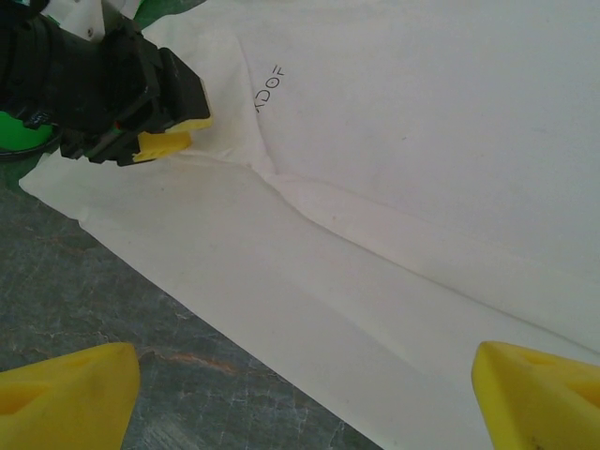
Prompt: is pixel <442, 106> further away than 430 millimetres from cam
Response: nope

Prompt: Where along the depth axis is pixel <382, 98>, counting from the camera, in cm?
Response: Pixel <382, 98> sits about 31.5 centimetres away.

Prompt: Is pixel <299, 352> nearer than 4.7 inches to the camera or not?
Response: nope

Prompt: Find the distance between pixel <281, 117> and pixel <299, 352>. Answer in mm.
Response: Straight line: 207 millimetres.

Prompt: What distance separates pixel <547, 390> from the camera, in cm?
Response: 6.7 centimetres.

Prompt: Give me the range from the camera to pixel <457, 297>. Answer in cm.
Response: It's roughly 23.5 centimetres from the lens.

